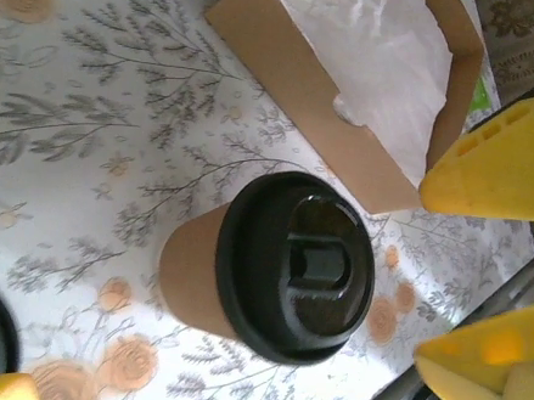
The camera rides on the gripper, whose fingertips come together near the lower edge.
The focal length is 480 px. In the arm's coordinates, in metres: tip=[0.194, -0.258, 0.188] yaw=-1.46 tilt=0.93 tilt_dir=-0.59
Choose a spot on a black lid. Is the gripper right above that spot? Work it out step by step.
Black lid: at (294, 265)
Spot straight below the gripper: (30, 353)
Gap right in the picture ~ 0.073 m
Gap up in the picture ~ 0.036 m
Picture right, in the arm's axes = (cos(yaw), sin(yaw)) = (cos(-1.46), sin(-1.46)) = (0.111, -0.994)
Picture up, in the arm's axes = (-sin(yaw), cos(yaw)) = (0.994, 0.111)
Move = gap right * picture right + gap up * picture up = 0.073 * (0.111, -0.994) + 0.036 * (0.994, 0.111) = (0.044, -0.069) m
Goal = tip + move = (0.194, -0.258) + (0.044, -0.069) = (0.238, -0.327) m
Length of the move = sqrt(0.044**2 + (-0.069)**2) = 0.082 m
Lined up (within 0.02 m)? 0.082 >= 0.02, so no
